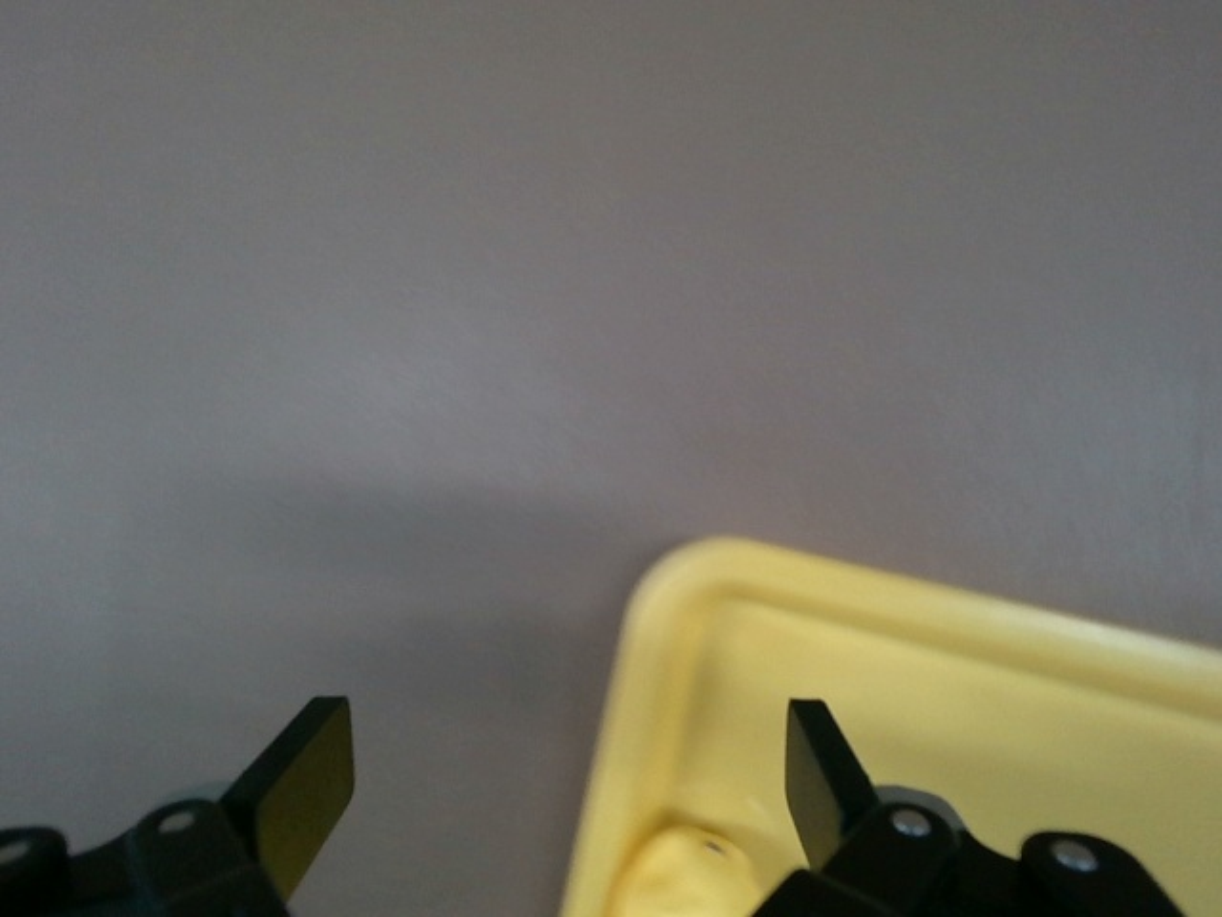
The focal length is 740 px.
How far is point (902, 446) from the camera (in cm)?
26.1
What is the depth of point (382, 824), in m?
0.31
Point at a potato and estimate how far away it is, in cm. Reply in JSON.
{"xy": [692, 877], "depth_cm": 25.5}
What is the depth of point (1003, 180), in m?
0.26
